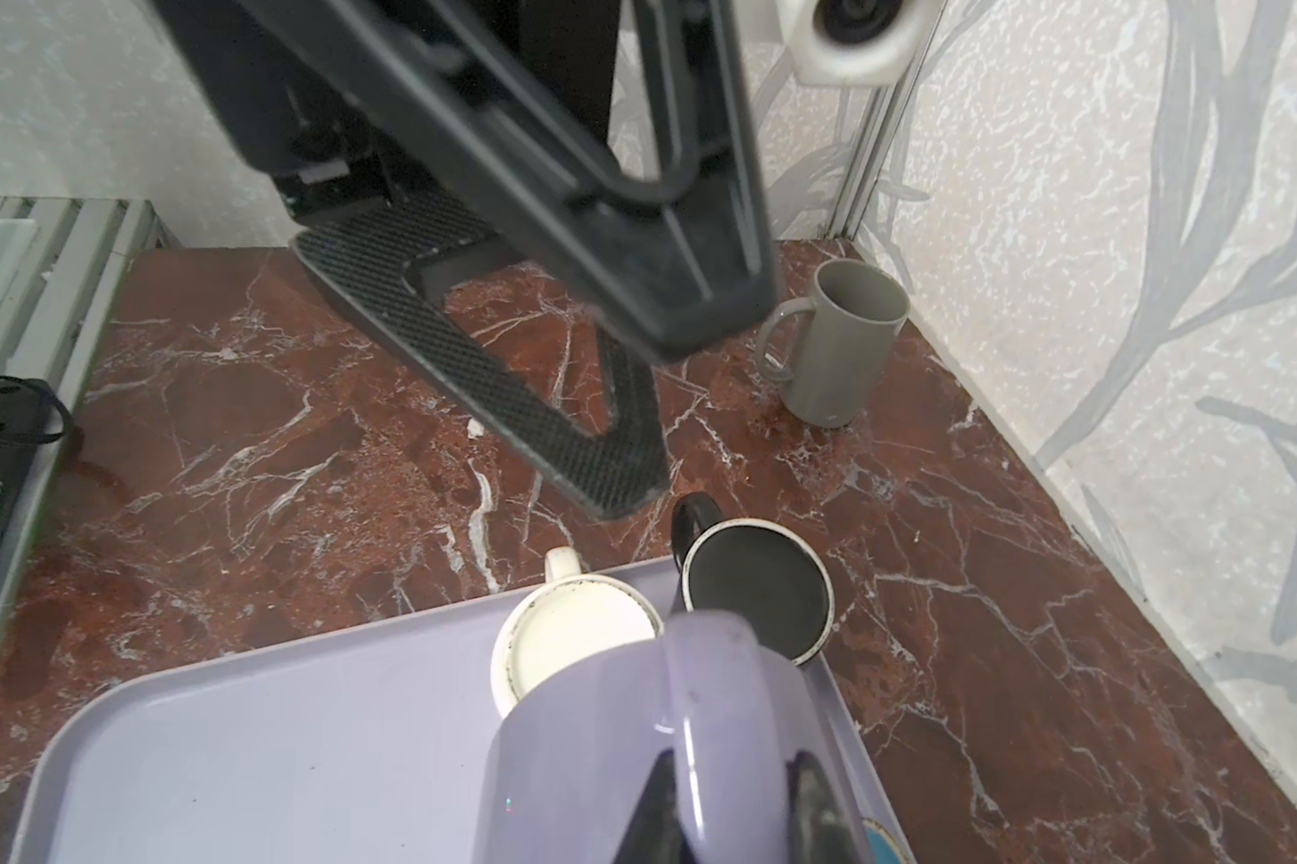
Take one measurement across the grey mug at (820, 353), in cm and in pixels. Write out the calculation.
True size ≈ 13.4 cm
Endpoints: (785, 405), (879, 269)
Size in pixels = sqrt((879 - 785)^2 + (405 - 269)^2) = 165 px
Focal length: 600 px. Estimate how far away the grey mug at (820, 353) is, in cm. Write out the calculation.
Distance from the camera = focal length * true size / size in pixels = 600 * 13.4 / 165 = 48.7 cm
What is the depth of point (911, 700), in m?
0.393
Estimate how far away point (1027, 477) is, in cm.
55.5
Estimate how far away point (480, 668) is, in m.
0.344
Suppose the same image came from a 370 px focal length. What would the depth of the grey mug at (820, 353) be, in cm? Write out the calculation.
Distance from the camera = focal length * true size / size in pixels = 370 * 13.4 / 165 = 30.0 cm
